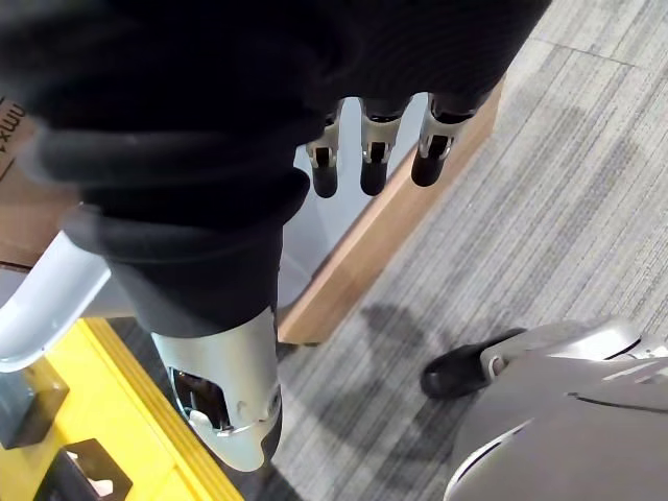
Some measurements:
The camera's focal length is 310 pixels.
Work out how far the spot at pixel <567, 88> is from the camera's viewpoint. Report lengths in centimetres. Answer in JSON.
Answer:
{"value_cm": 55.7}
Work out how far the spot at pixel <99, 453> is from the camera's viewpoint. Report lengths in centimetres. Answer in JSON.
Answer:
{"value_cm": 46.2}
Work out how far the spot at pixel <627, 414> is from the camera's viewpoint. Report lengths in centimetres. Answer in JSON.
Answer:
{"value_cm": 13.3}
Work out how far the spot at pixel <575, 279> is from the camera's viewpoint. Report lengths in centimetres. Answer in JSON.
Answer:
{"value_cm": 49.4}
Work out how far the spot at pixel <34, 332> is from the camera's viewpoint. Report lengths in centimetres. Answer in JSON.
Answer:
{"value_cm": 14.9}
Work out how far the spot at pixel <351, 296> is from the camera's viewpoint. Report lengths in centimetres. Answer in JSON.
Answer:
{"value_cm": 57.4}
